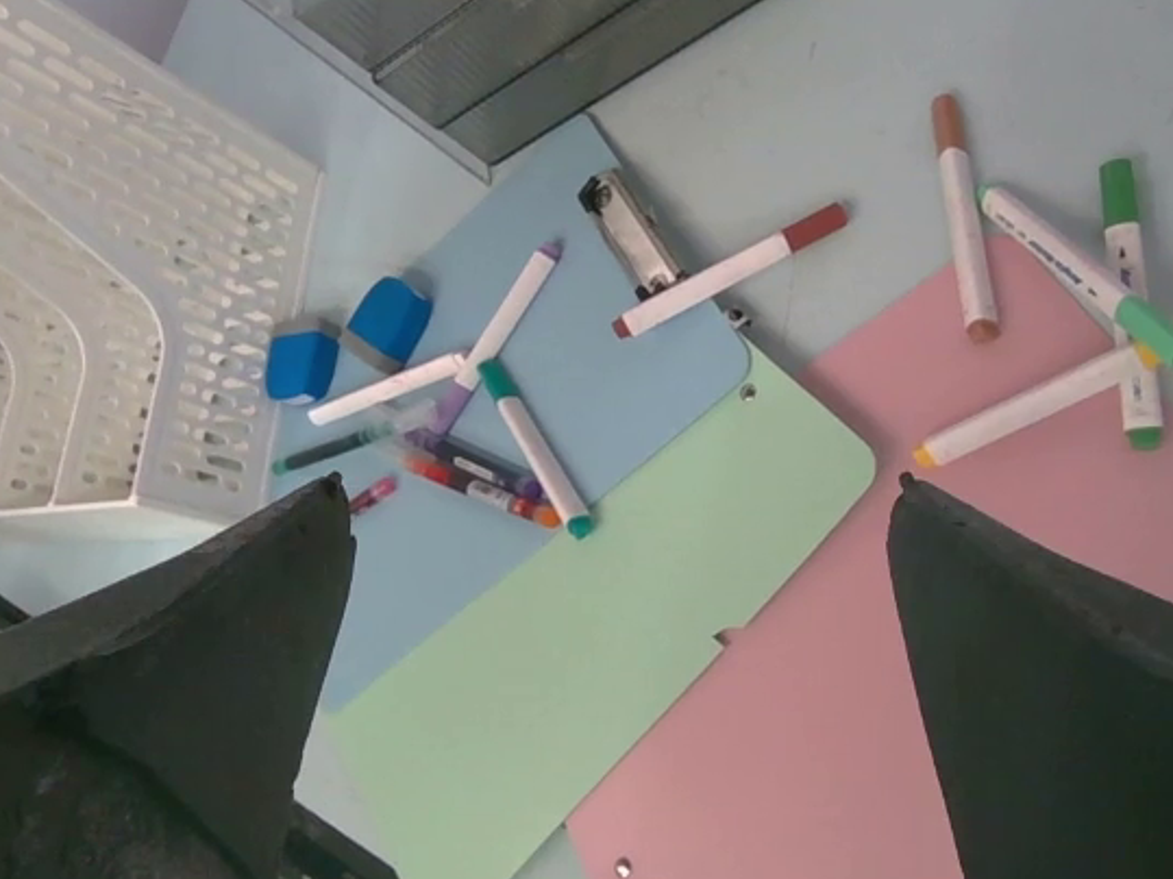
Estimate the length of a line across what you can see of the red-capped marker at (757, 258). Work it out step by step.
True span ≈ 12.1 cm
Edge pixels: (617, 330), (846, 213)
Span in the image = sqrt((846 - 617)^2 + (330 - 213)^2) = 257 px
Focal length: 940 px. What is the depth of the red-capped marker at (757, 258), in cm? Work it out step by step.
Depth = focal length * true span / span in the image = 940 * 12.1 / 257 = 44.3 cm
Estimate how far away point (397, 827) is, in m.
0.469
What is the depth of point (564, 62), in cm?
51.0
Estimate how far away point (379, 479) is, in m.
0.546
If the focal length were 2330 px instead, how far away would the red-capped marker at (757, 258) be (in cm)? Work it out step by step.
Depth = focal length * true span / span in the image = 2330 * 12.1 / 257 = 109.7 cm
